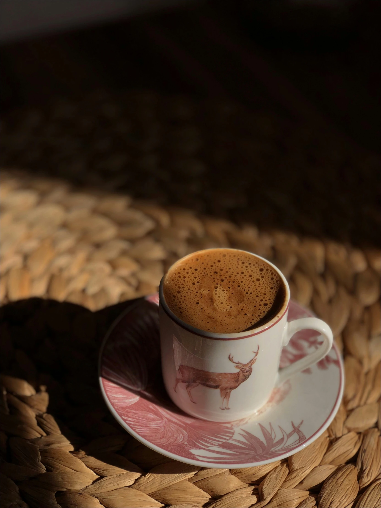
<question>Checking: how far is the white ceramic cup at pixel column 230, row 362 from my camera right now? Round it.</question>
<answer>15 in</answer>
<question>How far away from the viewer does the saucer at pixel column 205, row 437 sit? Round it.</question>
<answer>15 in</answer>
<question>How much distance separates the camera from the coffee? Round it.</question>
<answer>15 in</answer>
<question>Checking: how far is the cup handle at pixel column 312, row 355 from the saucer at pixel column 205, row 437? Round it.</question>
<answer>3 in</answer>
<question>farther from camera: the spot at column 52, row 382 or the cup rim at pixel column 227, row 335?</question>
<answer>the spot at column 52, row 382</answer>
